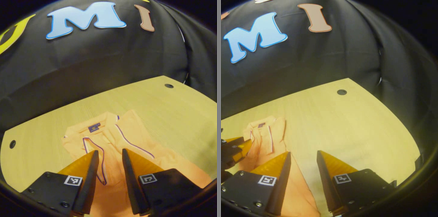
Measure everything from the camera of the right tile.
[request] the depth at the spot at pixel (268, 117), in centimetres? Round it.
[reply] 43 cm.
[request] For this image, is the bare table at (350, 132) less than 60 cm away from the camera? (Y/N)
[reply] Y.
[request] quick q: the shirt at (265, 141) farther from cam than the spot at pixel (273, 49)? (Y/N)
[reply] N.
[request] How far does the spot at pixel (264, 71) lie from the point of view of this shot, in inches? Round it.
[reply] 17 in.
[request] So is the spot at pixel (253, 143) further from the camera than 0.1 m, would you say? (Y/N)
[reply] Y.
